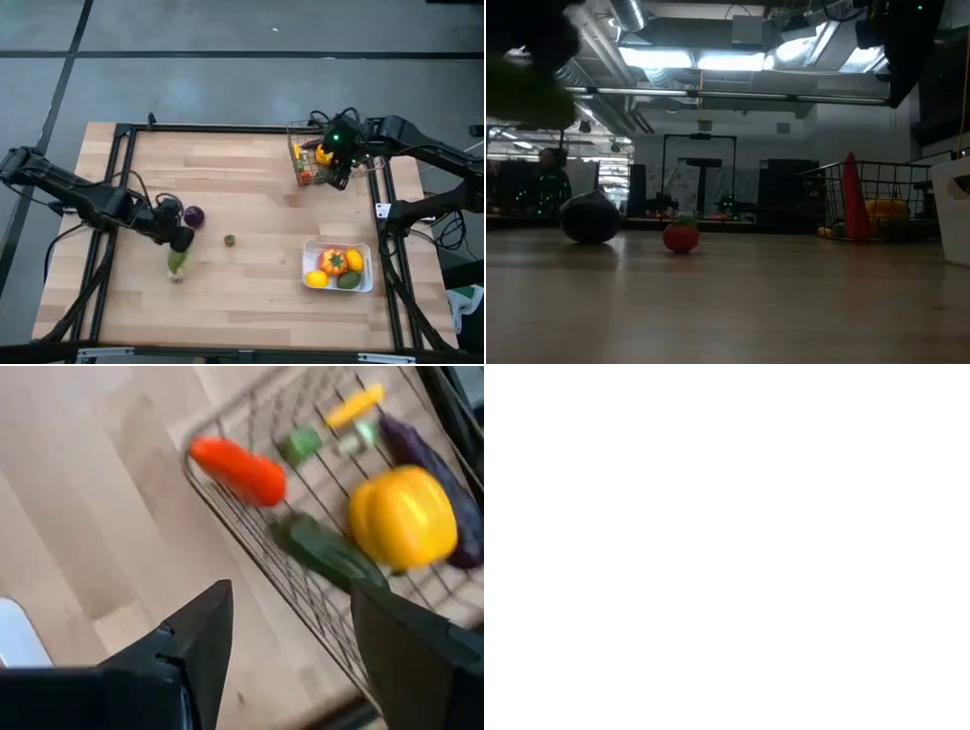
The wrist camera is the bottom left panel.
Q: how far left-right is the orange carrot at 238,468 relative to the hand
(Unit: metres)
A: left: 0.021 m
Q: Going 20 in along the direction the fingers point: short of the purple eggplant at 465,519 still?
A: no
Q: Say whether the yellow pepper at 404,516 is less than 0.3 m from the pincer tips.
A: yes
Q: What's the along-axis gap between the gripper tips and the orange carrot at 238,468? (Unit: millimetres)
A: 117 mm
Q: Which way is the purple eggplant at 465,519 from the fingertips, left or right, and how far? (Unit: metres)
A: right: 0.174 m
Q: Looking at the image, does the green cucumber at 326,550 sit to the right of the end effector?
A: yes
